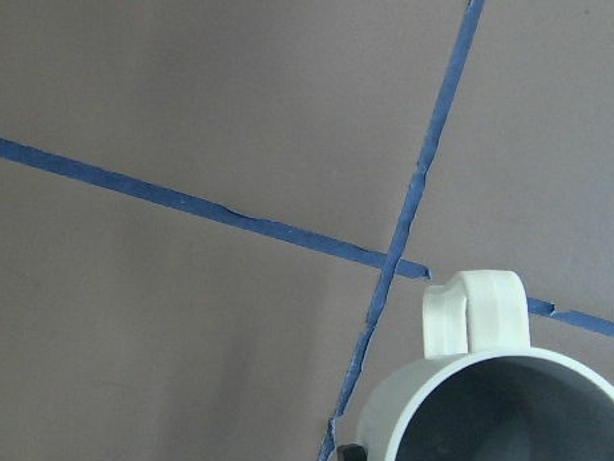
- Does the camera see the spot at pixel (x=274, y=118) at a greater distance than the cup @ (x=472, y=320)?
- Yes
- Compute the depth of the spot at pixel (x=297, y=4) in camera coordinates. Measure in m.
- Its depth is about 0.35m.
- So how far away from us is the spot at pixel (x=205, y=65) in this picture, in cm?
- 34cm, roughly.
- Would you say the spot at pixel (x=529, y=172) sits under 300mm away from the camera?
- No
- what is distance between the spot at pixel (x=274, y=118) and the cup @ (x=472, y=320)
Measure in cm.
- Estimated: 21cm.
